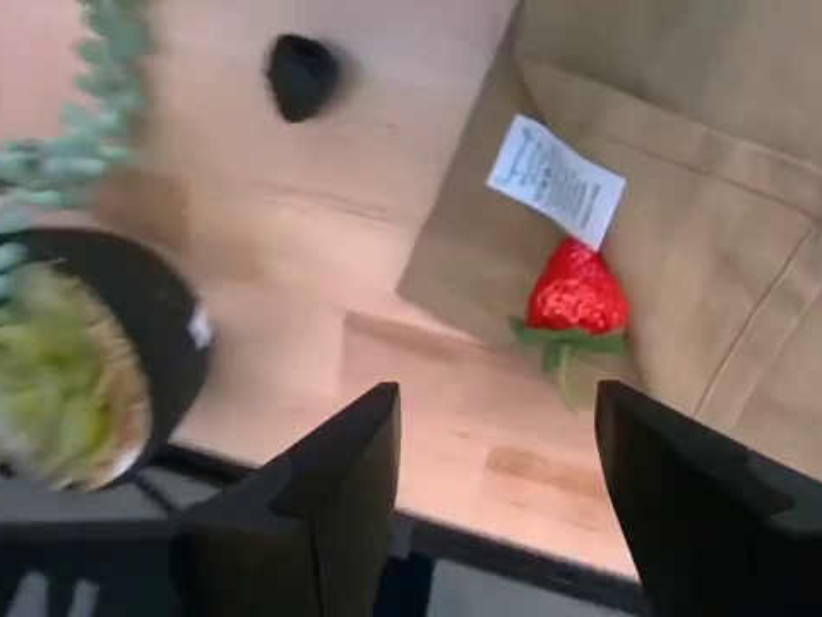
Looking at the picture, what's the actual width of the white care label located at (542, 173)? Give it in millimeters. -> 24
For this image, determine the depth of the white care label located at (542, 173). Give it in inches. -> 7.2
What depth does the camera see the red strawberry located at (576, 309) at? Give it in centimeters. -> 18.0
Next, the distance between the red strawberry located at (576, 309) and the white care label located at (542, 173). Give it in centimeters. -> 4.6
